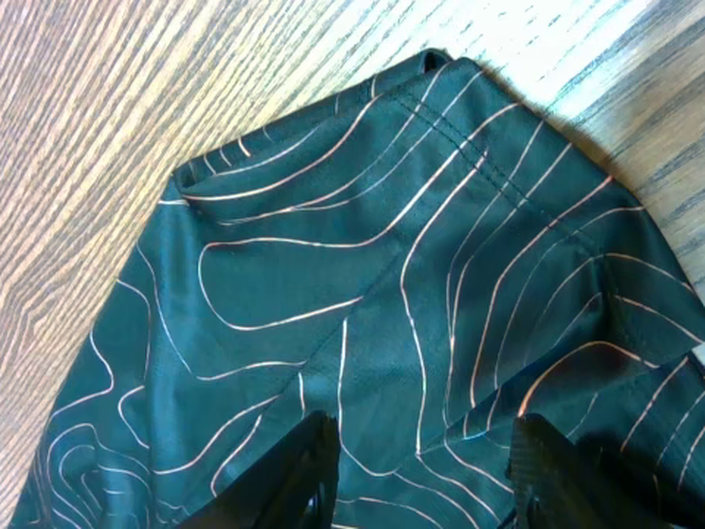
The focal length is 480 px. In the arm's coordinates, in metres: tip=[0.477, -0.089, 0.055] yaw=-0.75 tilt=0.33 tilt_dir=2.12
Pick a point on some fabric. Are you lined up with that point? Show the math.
Fabric: at (400, 272)
Going straight down, the gripper lands at: (481, 318)
Error right in the picture ≈ -0.026 m
Error up in the picture ≈ 0.012 m
Picture right, in the arm's axes = (cos(yaw), sin(yaw)) = (cos(-0.75), sin(-0.75)) = (0.732, -0.682)
Picture up, in the arm's axes = (-sin(yaw), cos(yaw)) = (0.682, 0.732)
Move = error right * picture right + error up * picture up = -0.026 * (0.732, -0.682) + 0.012 * (0.682, 0.732) = (-0.011, 0.027) m
Target = tip + move = (0.477, -0.089) + (-0.011, 0.027) = (0.466, -0.062) m
Length of the move = sqrt((-0.011)^2 + 0.027^2) = 0.029 m
Lined up (within 0.02 m)? 0.029 >= 0.02, so no
